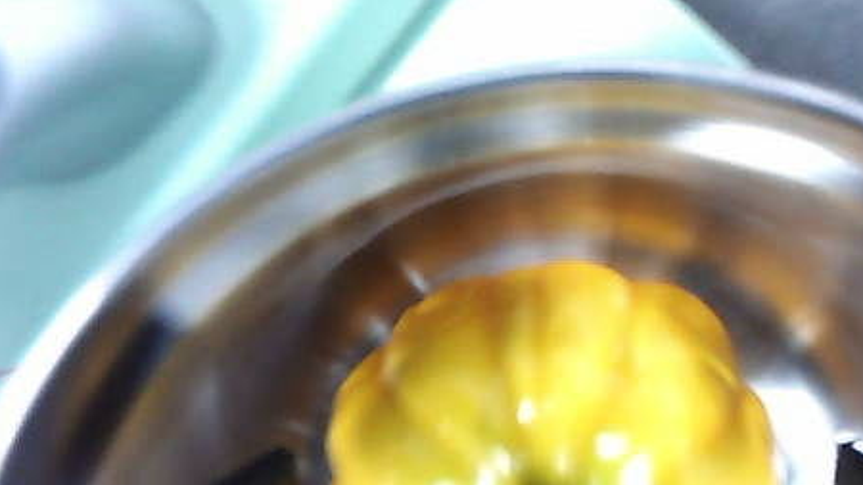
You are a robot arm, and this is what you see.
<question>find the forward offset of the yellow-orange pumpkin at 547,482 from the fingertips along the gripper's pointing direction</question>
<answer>~0.2 inches</answer>
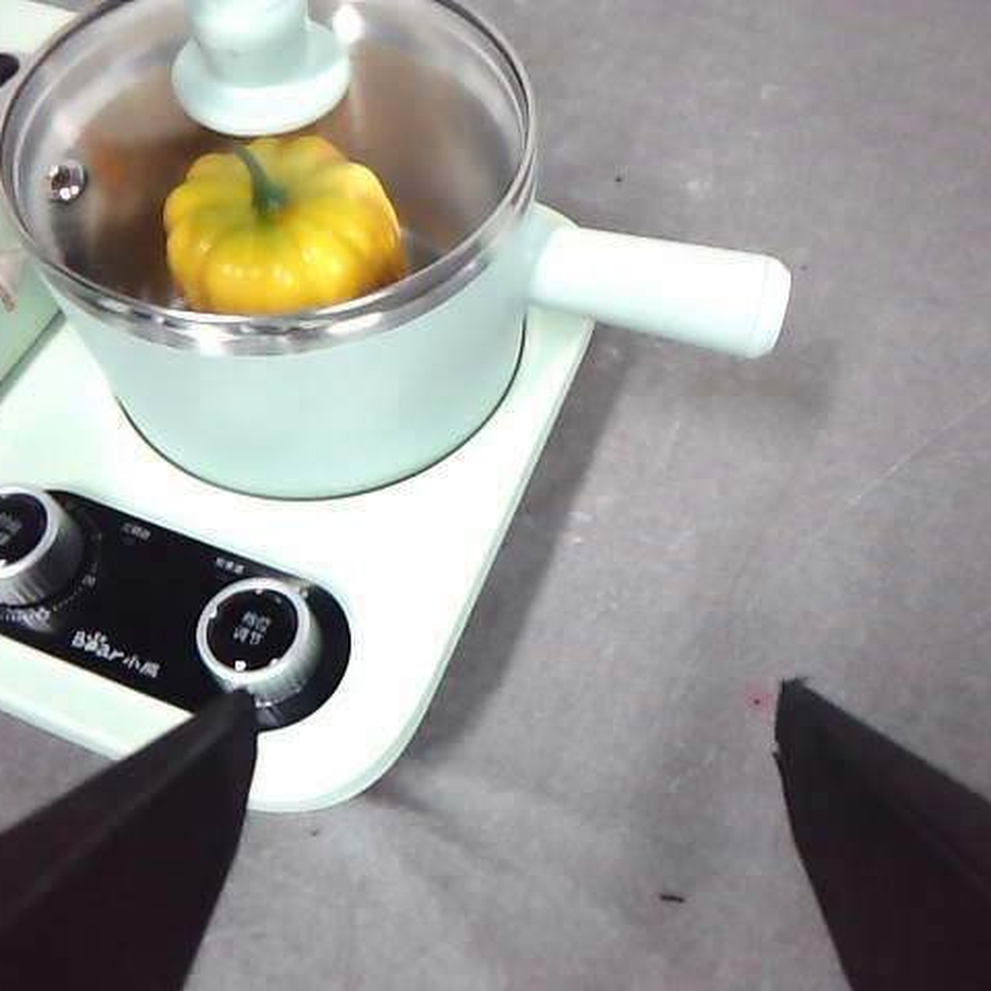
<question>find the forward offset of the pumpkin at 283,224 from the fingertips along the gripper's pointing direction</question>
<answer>~8.6 inches</answer>
